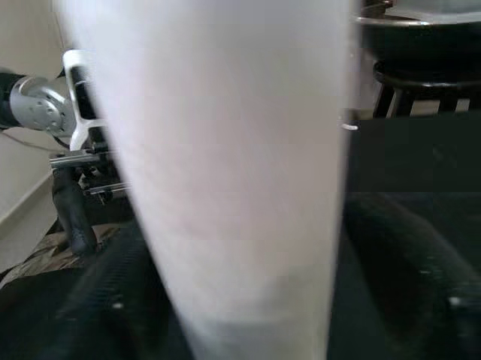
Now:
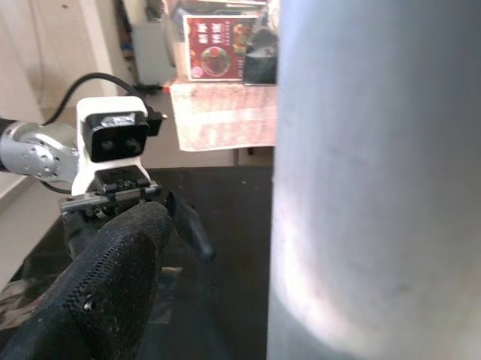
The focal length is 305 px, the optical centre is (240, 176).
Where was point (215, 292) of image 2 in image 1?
hidden
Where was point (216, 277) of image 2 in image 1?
hidden
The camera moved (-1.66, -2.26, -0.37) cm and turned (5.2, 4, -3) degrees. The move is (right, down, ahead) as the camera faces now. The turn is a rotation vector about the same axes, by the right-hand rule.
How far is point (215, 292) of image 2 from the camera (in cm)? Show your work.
In image 1: hidden, so can't triangulate
Estimated depth ≈ 28.8 cm
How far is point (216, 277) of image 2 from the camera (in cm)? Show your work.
In image 1: hidden, so can't triangulate
Estimated depth ≈ 30.3 cm
